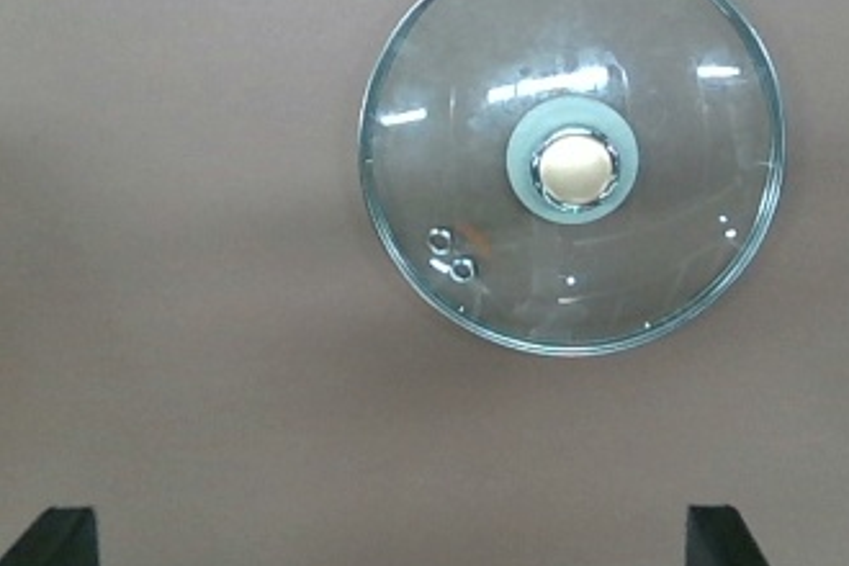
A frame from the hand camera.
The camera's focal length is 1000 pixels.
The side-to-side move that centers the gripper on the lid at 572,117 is 7 cm to the right.
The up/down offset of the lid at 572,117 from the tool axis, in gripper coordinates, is 5 cm up.
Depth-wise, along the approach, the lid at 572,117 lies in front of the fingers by 39 cm.
